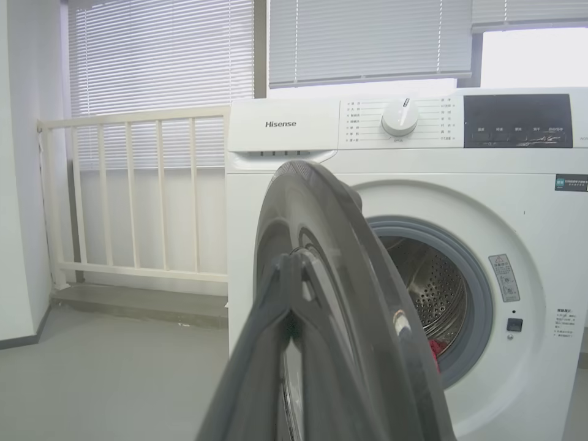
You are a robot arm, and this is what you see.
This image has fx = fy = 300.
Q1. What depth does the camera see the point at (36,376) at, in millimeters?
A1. approx. 1082 millimeters

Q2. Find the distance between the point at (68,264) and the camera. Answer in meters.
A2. approx. 1.597 meters

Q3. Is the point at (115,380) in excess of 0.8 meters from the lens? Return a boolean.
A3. true

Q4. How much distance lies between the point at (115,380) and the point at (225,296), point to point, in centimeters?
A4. approx. 61.5 centimeters

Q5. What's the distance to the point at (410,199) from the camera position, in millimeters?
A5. approx. 482 millimeters

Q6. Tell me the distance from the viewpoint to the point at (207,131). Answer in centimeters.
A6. approx. 128.0 centimeters

